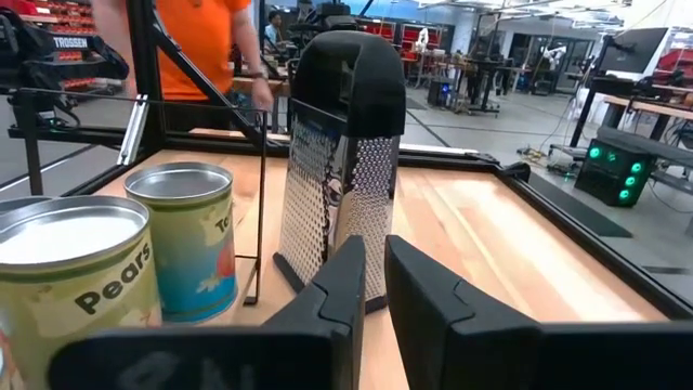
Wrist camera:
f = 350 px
Input: can u tell if the metal box grater is left or right of gripper
Output: Left
Input: displacement to the can at (188, 275), fingertip origin, gripper axes
Report lengths in cm. No need to be exact.
Output: 11 centimetres to the left, then 7 centimetres down, then 10 centimetres forward
Input: How far in front of the end effector tip, along its axis, is the metal box grater? Report lengths in cm. No need to be exact.
Output: 17 centimetres
